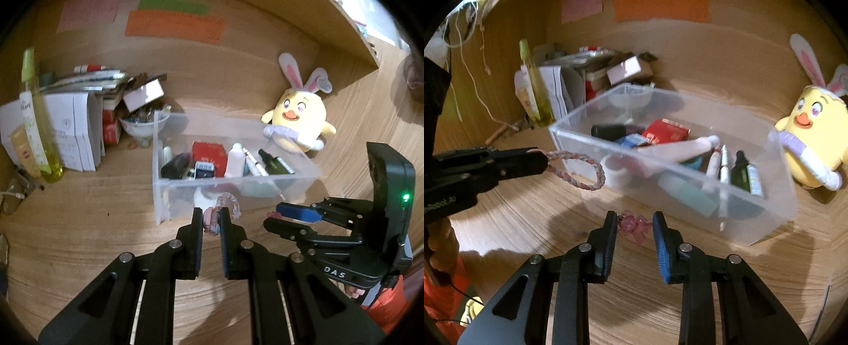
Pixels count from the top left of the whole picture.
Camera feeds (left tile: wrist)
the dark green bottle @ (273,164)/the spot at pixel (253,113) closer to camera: dark green bottle @ (273,164)
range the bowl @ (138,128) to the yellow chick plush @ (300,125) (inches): 13.9
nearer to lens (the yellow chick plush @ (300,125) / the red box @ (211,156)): red box
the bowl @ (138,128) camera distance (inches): 10.4
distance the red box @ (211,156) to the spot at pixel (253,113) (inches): 10.2
